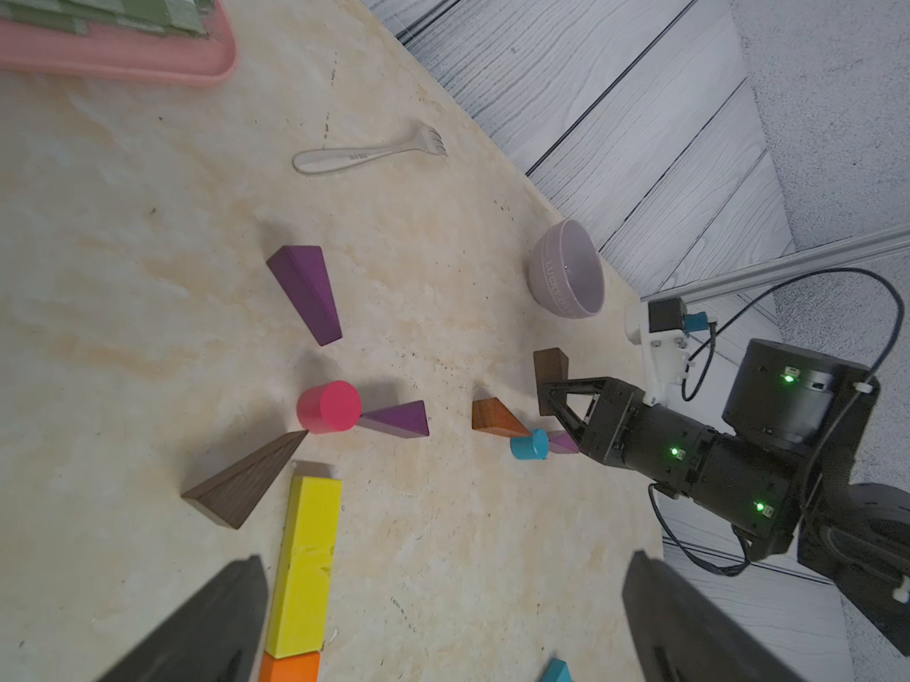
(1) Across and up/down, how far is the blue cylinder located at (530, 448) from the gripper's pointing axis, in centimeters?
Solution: 9.5 centimeters right; 17.8 centimeters down.
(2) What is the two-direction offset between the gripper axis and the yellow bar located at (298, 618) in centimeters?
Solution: 7.7 centimeters left; 14.3 centimeters down.
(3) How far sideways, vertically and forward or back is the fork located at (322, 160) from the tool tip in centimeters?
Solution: 8.7 centimeters left; 6.5 centimeters up; 27.7 centimeters forward.
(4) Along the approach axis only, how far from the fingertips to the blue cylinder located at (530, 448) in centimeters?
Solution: 24.9 centimeters.
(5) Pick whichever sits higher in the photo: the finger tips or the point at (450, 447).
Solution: The point at (450, 447).
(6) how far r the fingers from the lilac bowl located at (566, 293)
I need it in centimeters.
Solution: 40.1 centimeters.
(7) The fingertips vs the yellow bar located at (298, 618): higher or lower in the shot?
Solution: Higher.
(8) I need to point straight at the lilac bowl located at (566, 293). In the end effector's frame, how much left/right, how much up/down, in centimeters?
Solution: 14.9 centimeters right; 7.0 centimeters down.
